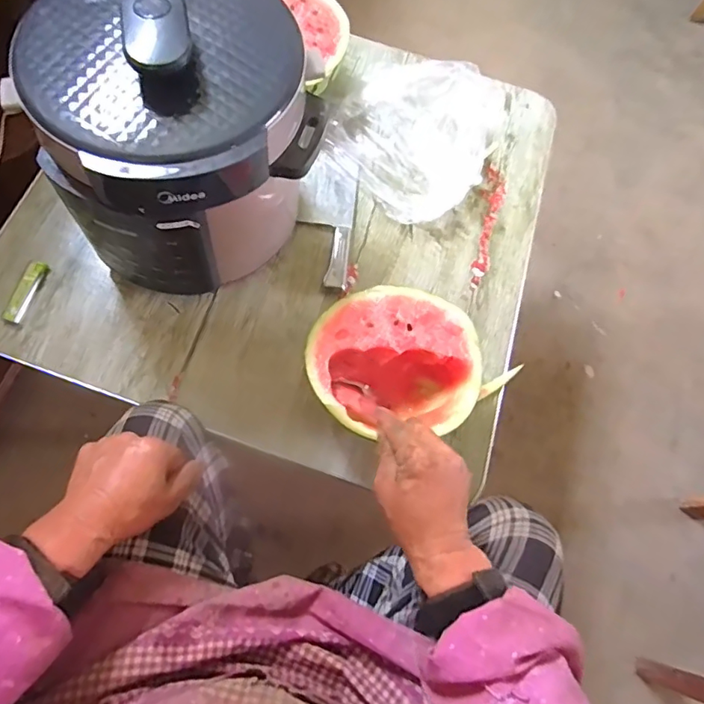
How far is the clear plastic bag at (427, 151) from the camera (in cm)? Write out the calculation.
Opposite edges: (373, 200), (501, 86)
Actual span ≈ 24.9 cm
Apparent span = √((501 - 373)² + (200 - 86)²) = 171 px
Focal length ≈ 510 px
Depth = focal length × actual span / apparent span = 510 × 24.9 / 171 = 74.3 cm
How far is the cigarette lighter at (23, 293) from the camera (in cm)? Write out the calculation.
Opposite edges: (43, 262), (7, 323)
Actual span ≈ 8.8 cm
Apparent span = √((43 - 7)² + (323 - 262)²) = 71 px
Depth = focal length × actual span / apparent span = 510 × 8.8 / 71 = 63.2 cm
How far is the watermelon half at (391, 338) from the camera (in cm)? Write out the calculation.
Opposite edges: (304, 362), (480, 362)
Actual span ≈ 19.7 cm
Apparent span = 480 - 304 = 176 px
Depth = focal length × actual span / apparent span = 510 × 19.7 / 176 = 57.1 cm
